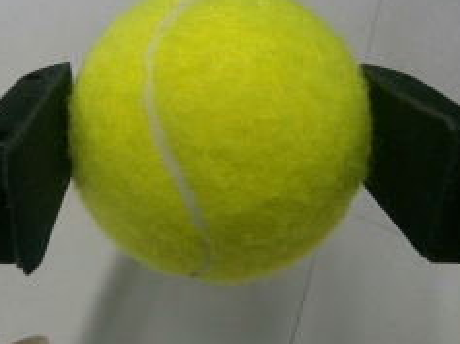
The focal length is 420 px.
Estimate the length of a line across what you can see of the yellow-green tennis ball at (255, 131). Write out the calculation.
Actual span ≈ 6.5 cm
Edge pixels: (70, 131), (369, 131)
Apparent span = 369 − 70 = 299 px
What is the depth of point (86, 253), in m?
0.156
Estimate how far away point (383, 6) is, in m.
0.228
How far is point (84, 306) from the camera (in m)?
0.148
